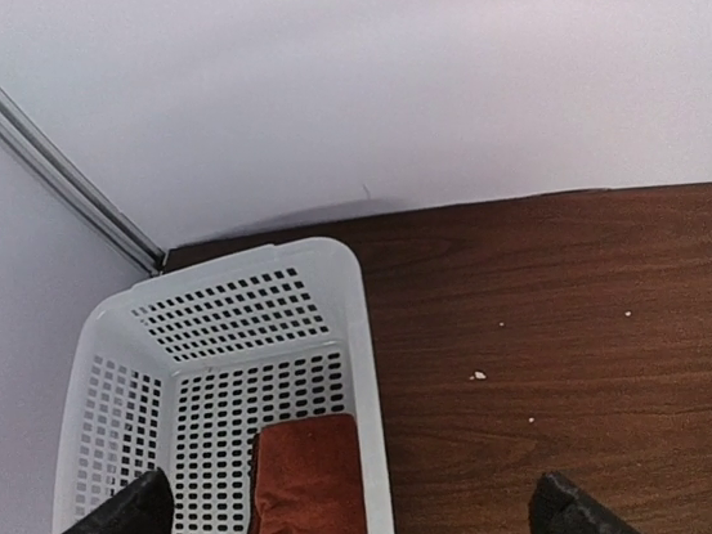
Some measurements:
Input: I wonder if the spot at pixel column 264, row 474 is further away from the camera than the spot at pixel column 151, row 309.
Output: nope
Input: which one is more distant the spot at pixel column 18, row 178 or the spot at pixel column 111, row 23
Output: the spot at pixel column 18, row 178
Input: How far are the spot at pixel column 18, row 178 and the spot at pixel column 639, row 25 from each other?
Output: 59.8 cm
Input: Which of these is closer to the viewer: the spot at pixel column 287, row 456 or the spot at pixel column 379, row 460?
Output: the spot at pixel column 379, row 460
Input: What distance separates the spot at pixel column 639, row 25 from the camera?
Output: 24.3 cm
